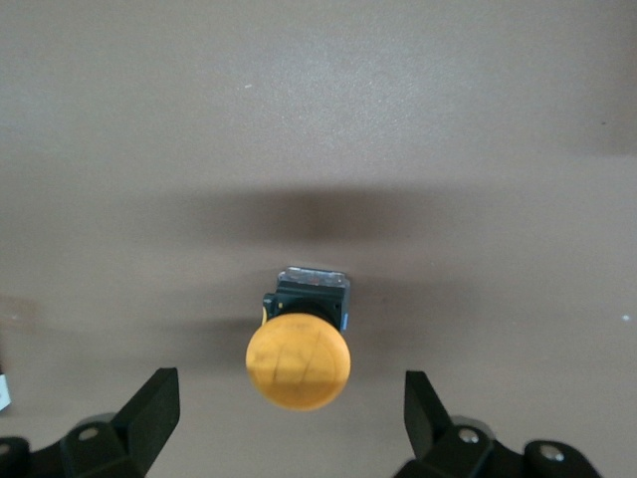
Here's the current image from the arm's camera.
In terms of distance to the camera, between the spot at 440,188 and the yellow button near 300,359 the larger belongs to the spot at 440,188.
